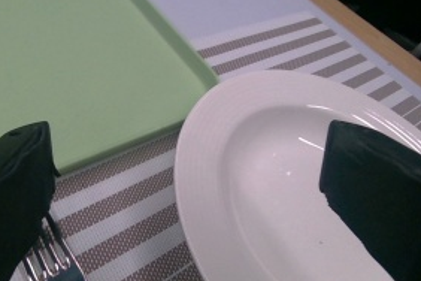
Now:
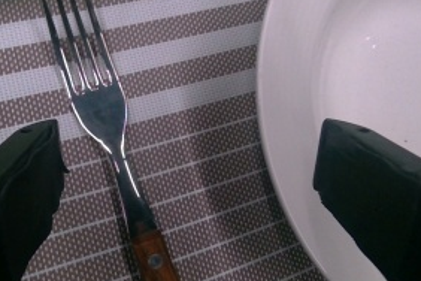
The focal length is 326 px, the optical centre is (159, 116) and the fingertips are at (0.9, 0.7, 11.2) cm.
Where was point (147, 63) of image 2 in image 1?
[97, 239]
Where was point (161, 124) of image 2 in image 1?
out of view
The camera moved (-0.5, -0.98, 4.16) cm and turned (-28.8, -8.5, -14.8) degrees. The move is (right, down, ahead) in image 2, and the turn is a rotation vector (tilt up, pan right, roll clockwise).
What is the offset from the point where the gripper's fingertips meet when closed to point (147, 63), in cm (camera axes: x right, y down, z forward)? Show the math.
Match in image 1: (97, 239)
Lens distortion: small
Corrected for the turn = (97, 239) rotated by (28.8, 8.5, 14.8) degrees = (142, 58)
Disparity in x = 142 - 147 = -5 px, too small to triangulate
Depth ~ 15.2 cm
Right of the camera = (x - centre x) * depth / focal length = (147 - 159) * 15.2 / 326 = -0.6 cm
Down from the camera = (y - centre y) * depth / focal length = (63 - 116) * 15.2 / 326 = -2.5 cm
From the fingertips = (right, down, depth) - fingertips = (-0.6, -2.5, 15.2) - (0.9, 0.7, 11.2) = (-1.5, -3.2, 4.0) cm
Would the fingertips close on that exact spot? no
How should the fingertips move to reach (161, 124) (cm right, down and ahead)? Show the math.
Match in image 1: out of view, so can't triangulate
Depth ~ 14.9 cm
Right of the camera = (x - centre x) * depth / focal length = (161 - 159) * 14.9 / 326 = 0.1 cm
Down from the camera = (y - centre y) * depth / focal length = (124 - 116) * 14.9 / 326 = 0.4 cm
From the fingertips = (right, down, depth) - fingertips = (0.1, 0.4, 14.9) - (0.9, 0.7, 11.2) = (-0.8, -0.3, 3.7) cm
Would the fingertips close on that exact spot? no
